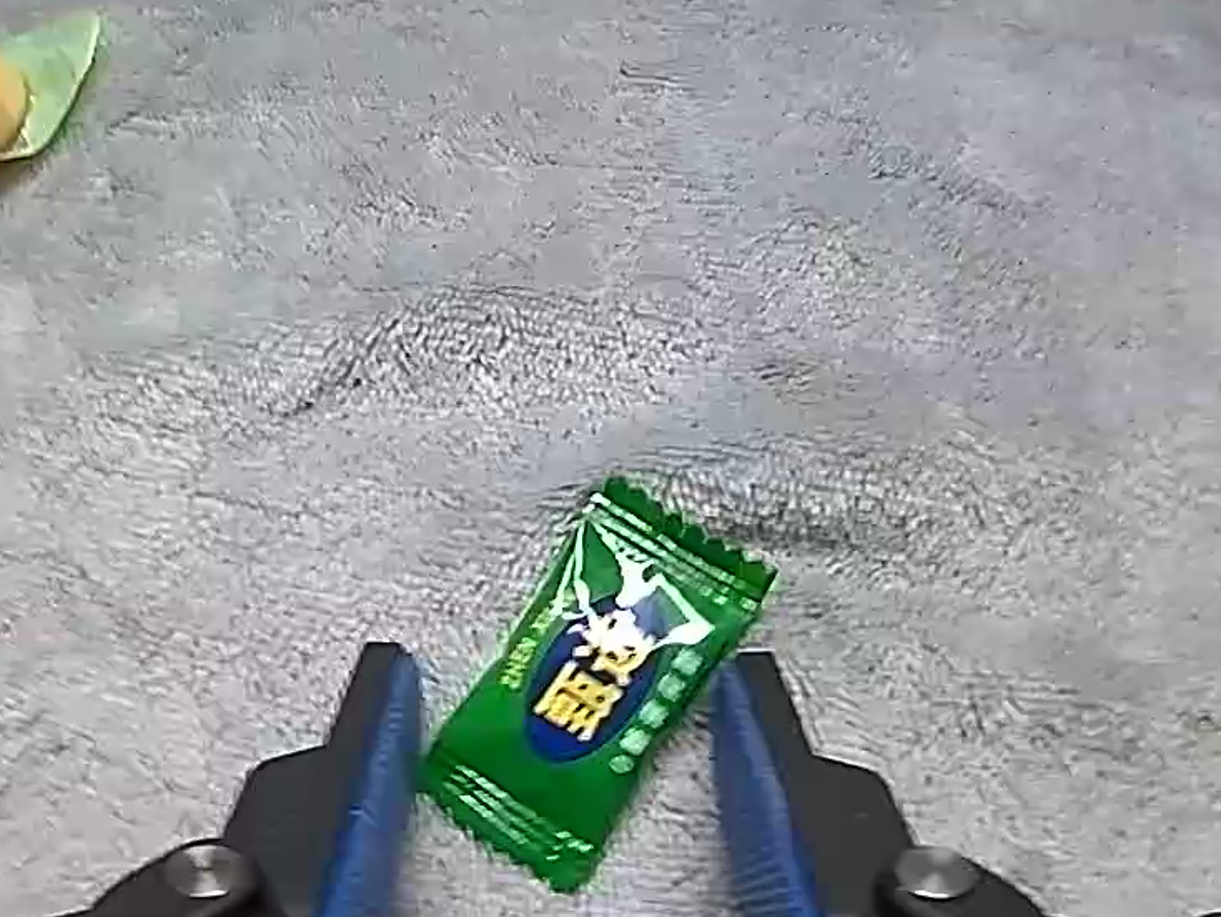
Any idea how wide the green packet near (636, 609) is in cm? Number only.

2.3

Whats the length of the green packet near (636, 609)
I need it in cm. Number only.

4.8

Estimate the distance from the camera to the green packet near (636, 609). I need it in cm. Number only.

12.5

